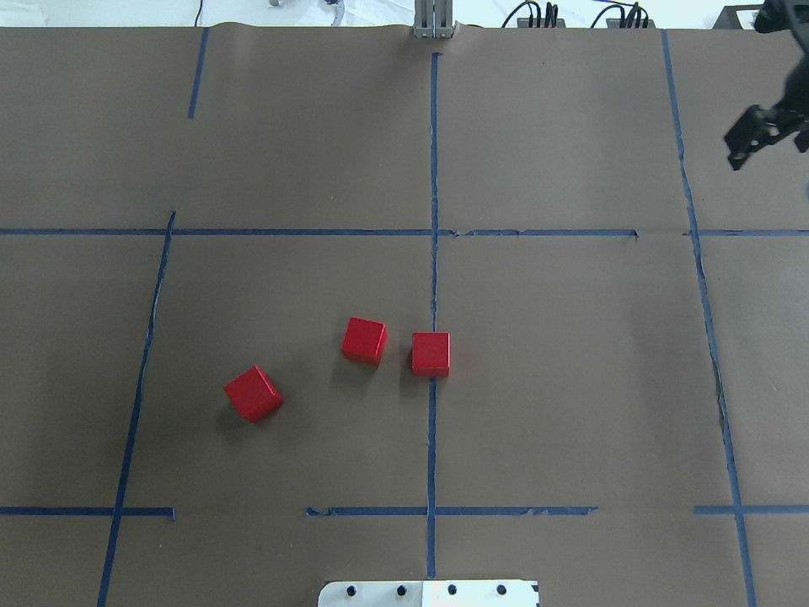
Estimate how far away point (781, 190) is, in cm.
93.1
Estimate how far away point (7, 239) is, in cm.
89.1
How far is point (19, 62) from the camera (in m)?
1.01
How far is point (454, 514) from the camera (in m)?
0.76
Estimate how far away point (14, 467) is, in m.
0.77
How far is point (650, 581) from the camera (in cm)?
73.1
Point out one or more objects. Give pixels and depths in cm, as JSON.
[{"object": "aluminium profile post", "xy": [433, 19], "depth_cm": 99.2}]
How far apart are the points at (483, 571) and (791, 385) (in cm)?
49.5
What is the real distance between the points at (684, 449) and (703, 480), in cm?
4.4
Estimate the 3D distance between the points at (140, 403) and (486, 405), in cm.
47.0
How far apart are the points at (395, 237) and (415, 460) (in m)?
0.33
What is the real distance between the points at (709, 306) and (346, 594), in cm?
62.7
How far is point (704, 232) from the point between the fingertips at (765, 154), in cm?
18.6
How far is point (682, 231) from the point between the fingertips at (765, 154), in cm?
19.0
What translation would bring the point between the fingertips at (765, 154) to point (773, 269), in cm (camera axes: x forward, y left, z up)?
15.5, -9.5, -13.3
